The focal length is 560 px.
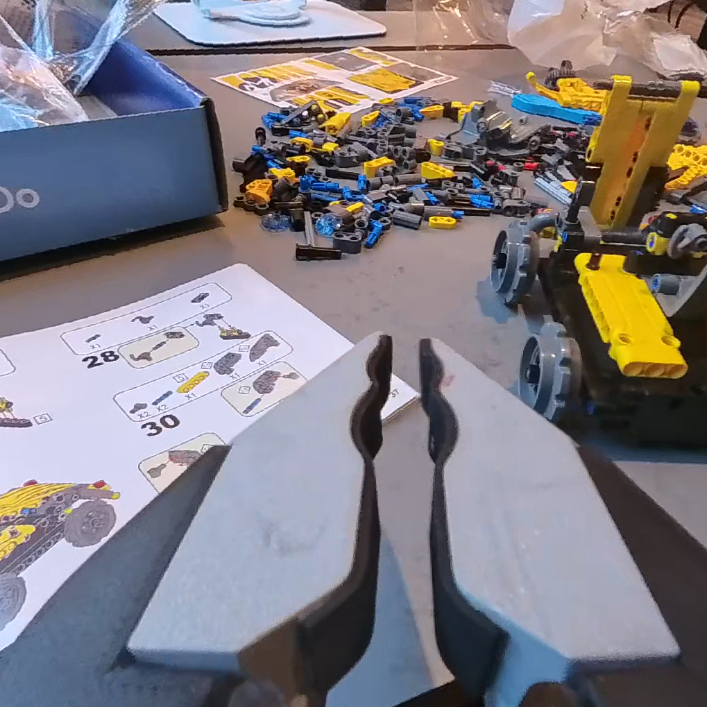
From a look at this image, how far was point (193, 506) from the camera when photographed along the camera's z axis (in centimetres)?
8.5

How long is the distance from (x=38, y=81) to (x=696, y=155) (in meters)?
0.432

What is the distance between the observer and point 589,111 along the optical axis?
1.538ft

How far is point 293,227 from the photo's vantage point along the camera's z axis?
0.322 m

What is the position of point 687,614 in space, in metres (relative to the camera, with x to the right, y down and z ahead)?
(0.041, 0.032, 0.062)

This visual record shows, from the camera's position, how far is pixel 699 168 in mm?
384

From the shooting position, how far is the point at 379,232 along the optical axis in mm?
317

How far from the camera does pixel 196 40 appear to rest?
0.584 meters

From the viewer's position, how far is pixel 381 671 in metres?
0.145

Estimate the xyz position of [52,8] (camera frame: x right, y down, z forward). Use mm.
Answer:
(-172, -199, 363)

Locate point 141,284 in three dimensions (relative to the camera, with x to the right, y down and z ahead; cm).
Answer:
(-9.7, -3.1, 27.8)

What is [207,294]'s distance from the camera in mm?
273

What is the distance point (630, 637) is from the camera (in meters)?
0.061

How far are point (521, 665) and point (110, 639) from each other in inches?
1.91
